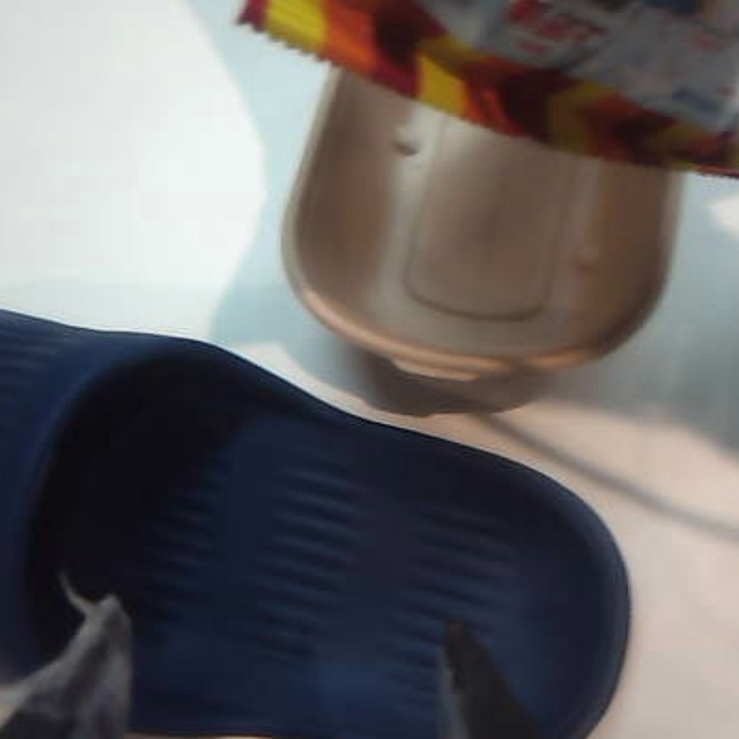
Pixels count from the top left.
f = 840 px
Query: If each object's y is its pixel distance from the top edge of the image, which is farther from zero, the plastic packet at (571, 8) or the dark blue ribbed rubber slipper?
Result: The dark blue ribbed rubber slipper.
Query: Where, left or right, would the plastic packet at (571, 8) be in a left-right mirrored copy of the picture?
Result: Left.
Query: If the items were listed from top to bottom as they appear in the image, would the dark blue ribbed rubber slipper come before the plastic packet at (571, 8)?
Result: No.
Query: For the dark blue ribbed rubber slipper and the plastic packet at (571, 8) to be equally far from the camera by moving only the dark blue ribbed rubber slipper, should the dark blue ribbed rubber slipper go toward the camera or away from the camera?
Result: Toward the camera.
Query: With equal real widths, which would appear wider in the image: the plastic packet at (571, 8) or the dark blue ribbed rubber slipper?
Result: The plastic packet.
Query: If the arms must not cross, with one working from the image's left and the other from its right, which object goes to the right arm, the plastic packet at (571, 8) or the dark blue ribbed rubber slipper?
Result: The plastic packet.
